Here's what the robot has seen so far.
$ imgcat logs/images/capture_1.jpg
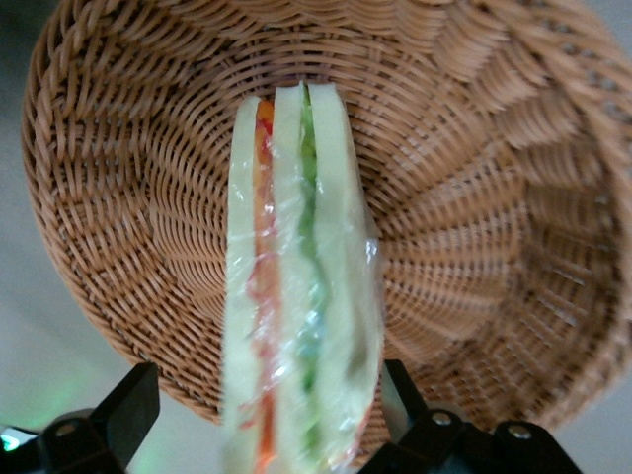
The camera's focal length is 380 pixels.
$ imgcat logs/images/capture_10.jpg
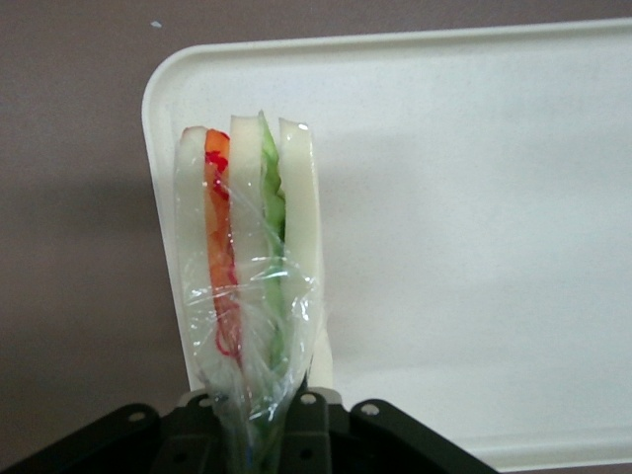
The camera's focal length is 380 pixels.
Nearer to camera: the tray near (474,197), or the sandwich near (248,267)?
the sandwich
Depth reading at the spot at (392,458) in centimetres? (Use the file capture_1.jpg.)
around 8.4 cm
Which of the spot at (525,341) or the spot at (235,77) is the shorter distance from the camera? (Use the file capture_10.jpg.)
the spot at (235,77)
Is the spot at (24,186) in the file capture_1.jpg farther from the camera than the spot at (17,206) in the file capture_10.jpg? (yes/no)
yes
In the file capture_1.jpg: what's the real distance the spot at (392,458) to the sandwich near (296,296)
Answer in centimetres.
around 6.2 cm
